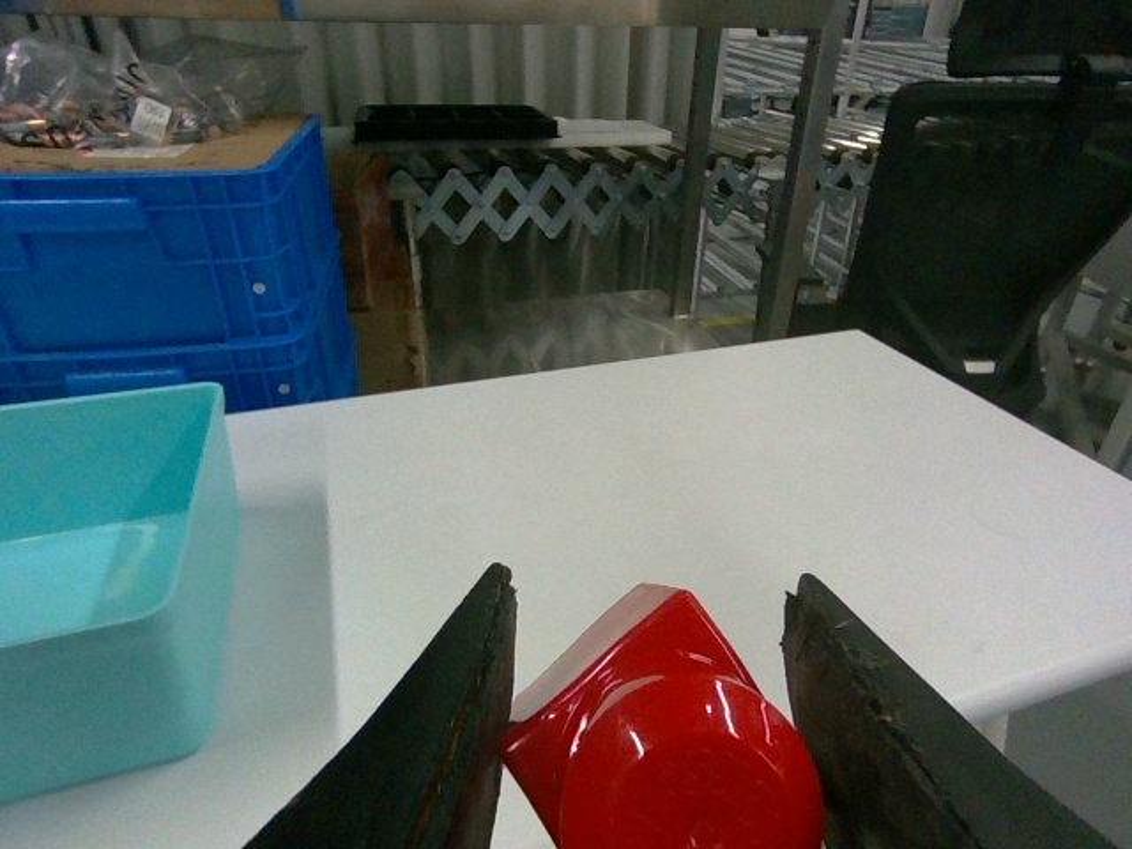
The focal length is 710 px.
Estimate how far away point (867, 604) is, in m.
0.490
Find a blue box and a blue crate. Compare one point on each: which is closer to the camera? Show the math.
Blue box: at (119, 512), depth: about 50.3 cm
Blue crate: at (115, 257), depth: about 62.5 cm
Depths: 50.3 < 62.5
Closer: blue box
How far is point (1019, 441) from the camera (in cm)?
68.3
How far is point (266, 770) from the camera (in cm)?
35.8
